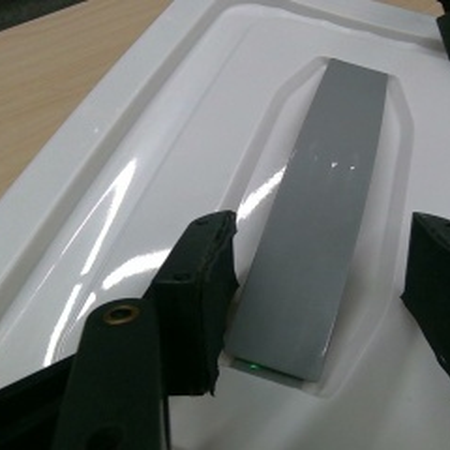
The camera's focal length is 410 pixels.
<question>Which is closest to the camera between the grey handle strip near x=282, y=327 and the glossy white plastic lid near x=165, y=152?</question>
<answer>grey handle strip</answer>
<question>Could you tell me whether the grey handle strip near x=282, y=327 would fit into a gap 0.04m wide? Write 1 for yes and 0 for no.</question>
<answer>1</answer>
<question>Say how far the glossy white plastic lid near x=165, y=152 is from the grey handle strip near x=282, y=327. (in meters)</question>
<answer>0.071</answer>
